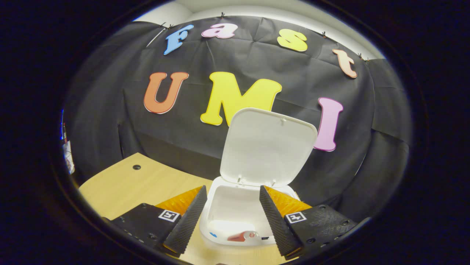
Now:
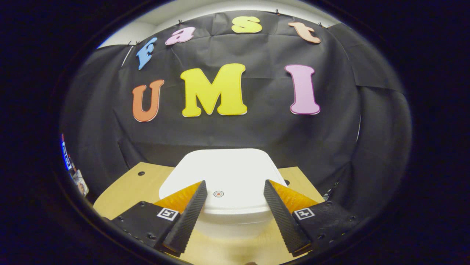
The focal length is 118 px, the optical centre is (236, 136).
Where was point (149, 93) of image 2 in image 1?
[168, 83]
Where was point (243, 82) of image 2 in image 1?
[274, 103]
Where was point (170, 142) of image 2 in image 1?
[177, 144]
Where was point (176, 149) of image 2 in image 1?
[180, 151]
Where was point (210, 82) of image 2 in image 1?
[241, 93]
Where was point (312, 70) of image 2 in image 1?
[341, 108]
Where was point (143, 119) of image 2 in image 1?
[153, 110]
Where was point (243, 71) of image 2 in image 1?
[278, 92]
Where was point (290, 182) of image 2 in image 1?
hidden
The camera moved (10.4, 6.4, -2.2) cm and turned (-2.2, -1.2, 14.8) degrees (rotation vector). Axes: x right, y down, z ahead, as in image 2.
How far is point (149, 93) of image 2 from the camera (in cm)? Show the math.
Match in image 1: (168, 83)
Lens distortion: too large to triangulate
Depth ≈ 56.1 cm
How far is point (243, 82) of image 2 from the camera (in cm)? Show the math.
Match in image 1: (274, 103)
Lens distortion: too large to triangulate
Depth ≈ 51.8 cm
